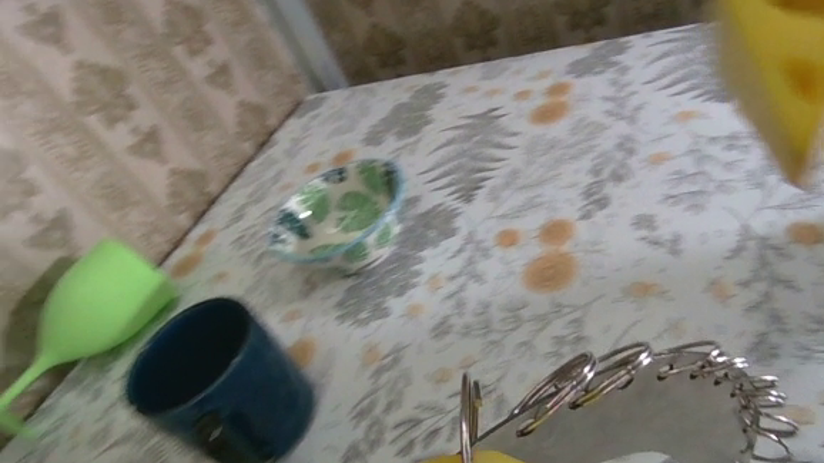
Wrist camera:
Measure how far the leaf-patterned bowl near [340, 221] and the glossy blue mug near [243, 396] are from each other.
Answer: Approx. 8.7 inches.
What's your best estimate of how long the glossy blue mug is?
Answer: Approx. 4.6 inches.
Tell me how far into the scene the glossy blue mug sits, measured from the camera.
Answer: Approx. 12.7 inches.
